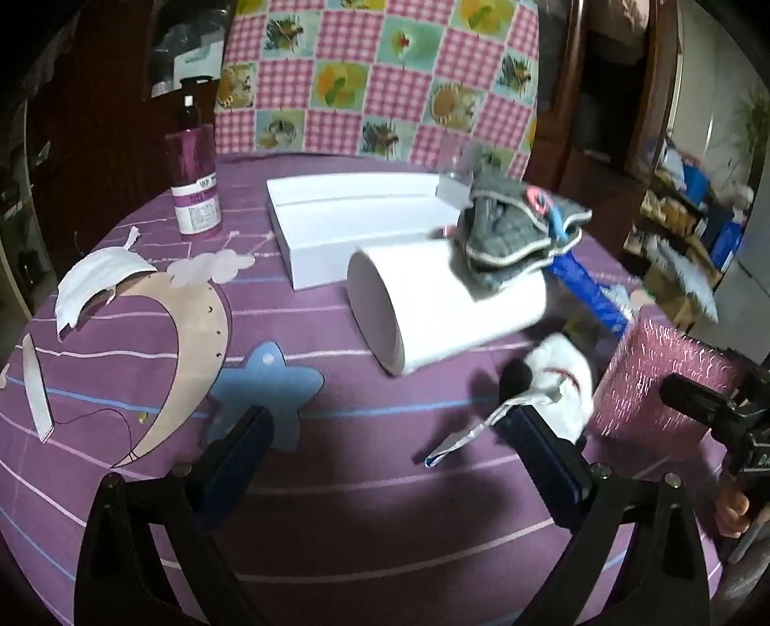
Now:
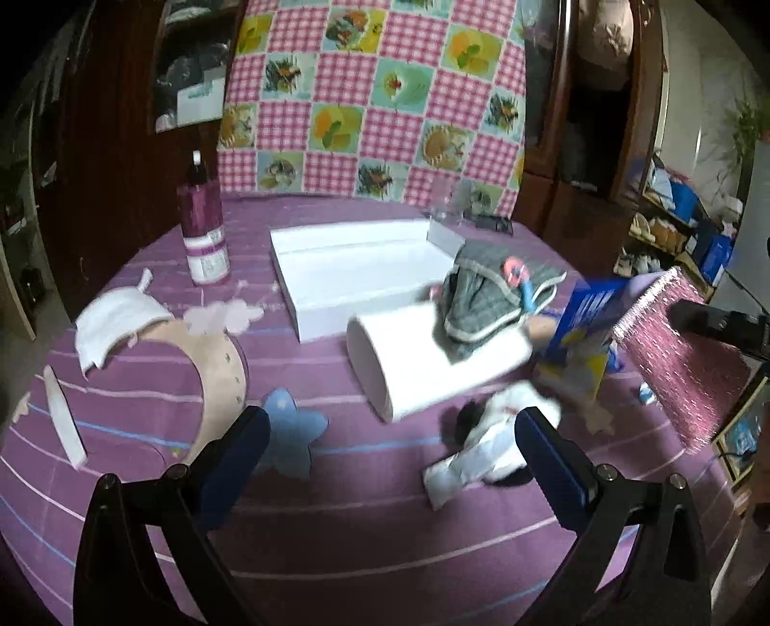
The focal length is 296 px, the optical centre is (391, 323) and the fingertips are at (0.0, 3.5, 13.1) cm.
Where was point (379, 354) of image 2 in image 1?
[387, 284]
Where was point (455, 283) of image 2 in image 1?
[473, 215]
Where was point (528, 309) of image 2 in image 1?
[560, 238]
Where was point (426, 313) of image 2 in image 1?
[440, 247]
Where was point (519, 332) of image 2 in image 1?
[544, 279]
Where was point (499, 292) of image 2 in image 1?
[526, 217]
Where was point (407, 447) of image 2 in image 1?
[420, 411]
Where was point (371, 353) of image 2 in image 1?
[378, 283]
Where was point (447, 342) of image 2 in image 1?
[469, 273]
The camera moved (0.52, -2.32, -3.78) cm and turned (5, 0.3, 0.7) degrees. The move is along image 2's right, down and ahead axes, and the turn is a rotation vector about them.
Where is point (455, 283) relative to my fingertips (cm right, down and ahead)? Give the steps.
Same point in image 1: (473, 215)
Lens distortion: too large to triangulate
Estimated depth ~ 21.2 cm
Right of the camera = (x - centre x) * depth / focal length = (455 - 391) * 21.2 / 296 = 4.6 cm
Down from the camera = (y - centre y) * depth / focal length = (283 - 323) * 21.2 / 296 = -2.9 cm
From the fingertips = (right, down, depth) - fingertips = (4.6, -2.9, 21.2) - (0.0, 3.5, 13.1) = (4.6, -6.4, 8.1) cm
Would the fingertips close on that exact spot? no
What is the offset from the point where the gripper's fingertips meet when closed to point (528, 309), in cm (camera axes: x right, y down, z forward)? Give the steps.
Same point in image 1: (560, 238)
Lens distortion: too large to triangulate
Estimated depth ~ 19.1 cm
Right of the camera ~ 9.6 cm
Down from the camera ~ -1.0 cm
From the fingertips = (right, down, depth) - fingertips = (9.6, -1.0, 19.1) - (0.0, 3.5, 13.1) = (9.6, -4.5, 6.0) cm
Would the fingertips close on that exact spot? no
